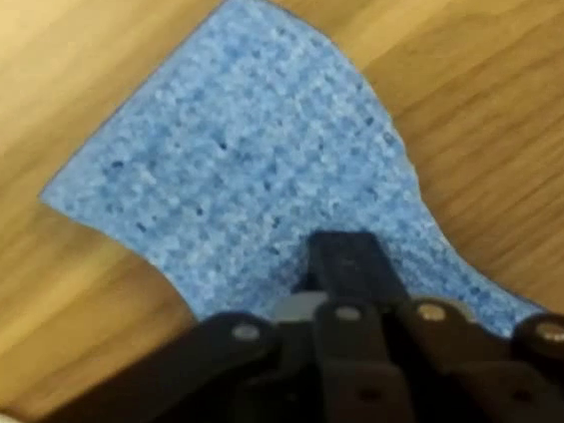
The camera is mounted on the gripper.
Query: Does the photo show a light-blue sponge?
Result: yes
